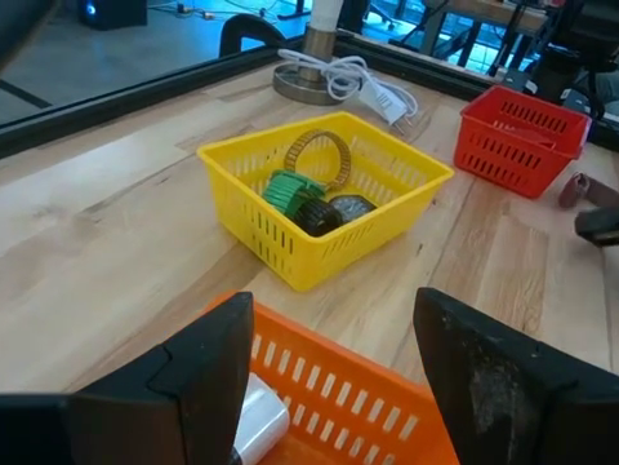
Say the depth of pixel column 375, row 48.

Roughly 28.1 inches

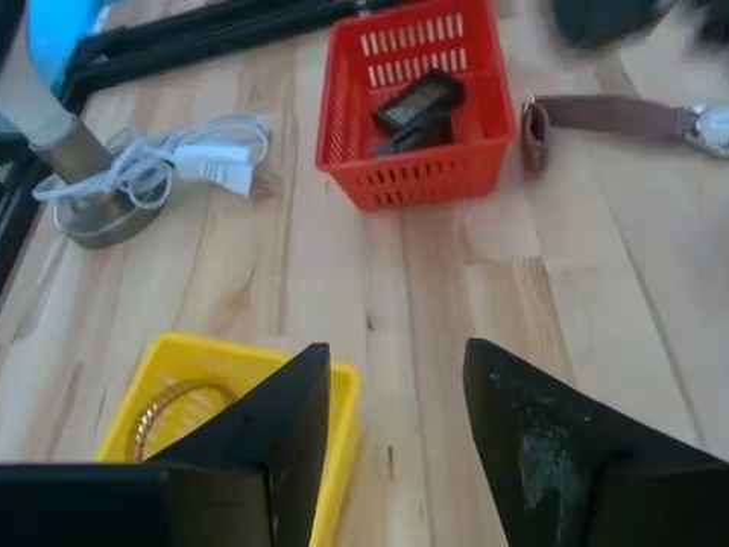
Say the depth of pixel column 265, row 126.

Roughly 16.2 inches

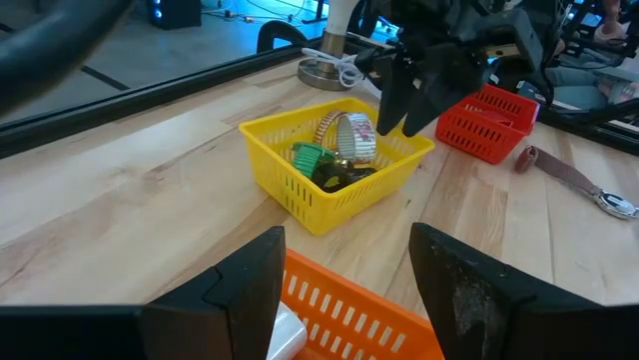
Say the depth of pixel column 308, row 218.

Roughly 10.2 inches

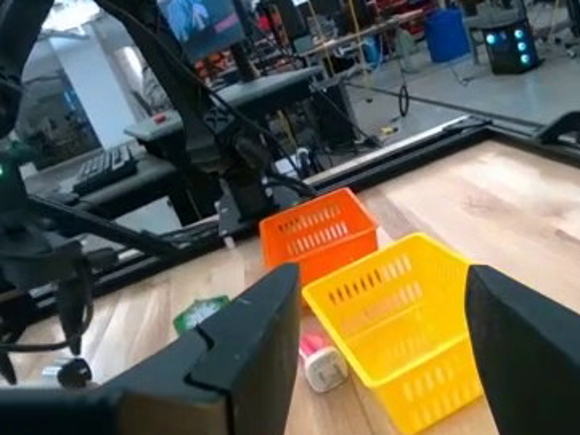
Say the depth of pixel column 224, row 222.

Roughly 31.2 inches

